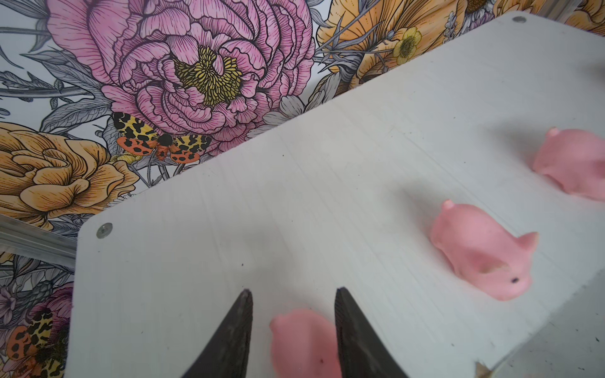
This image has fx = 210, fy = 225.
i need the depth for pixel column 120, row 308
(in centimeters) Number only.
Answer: 13.3
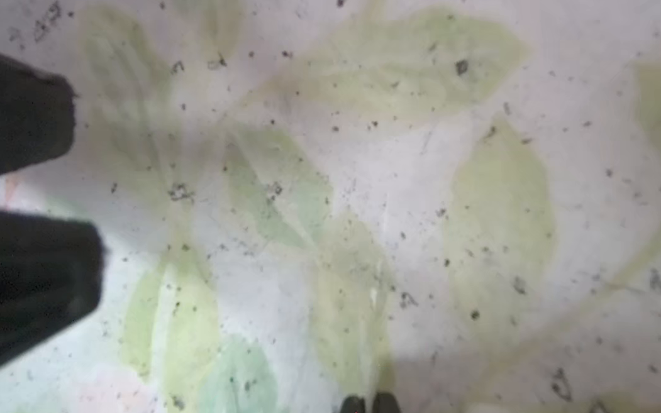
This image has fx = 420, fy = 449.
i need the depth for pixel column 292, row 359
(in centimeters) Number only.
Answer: 11.0
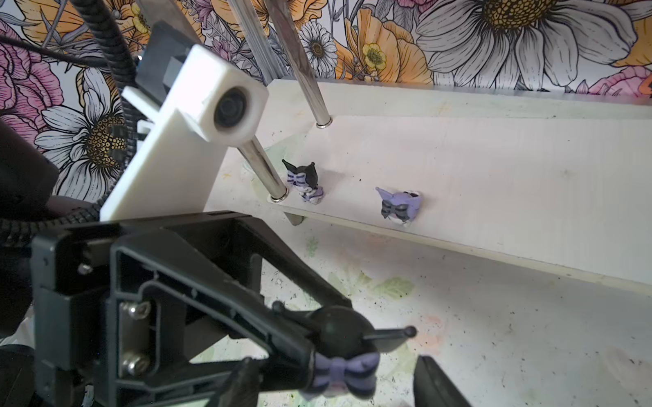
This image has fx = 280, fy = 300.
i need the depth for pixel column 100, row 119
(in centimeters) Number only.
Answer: 59.6
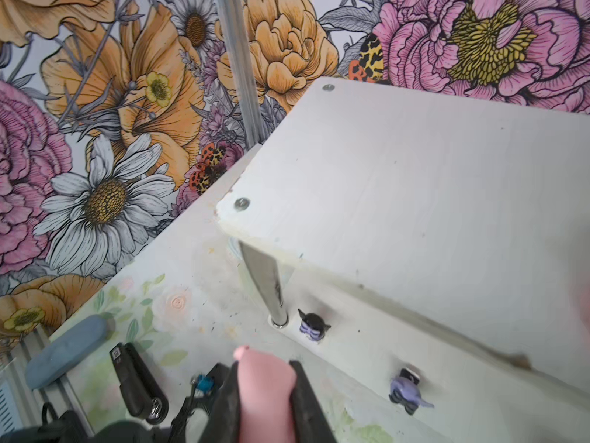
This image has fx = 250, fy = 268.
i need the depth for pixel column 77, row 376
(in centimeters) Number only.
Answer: 42.5
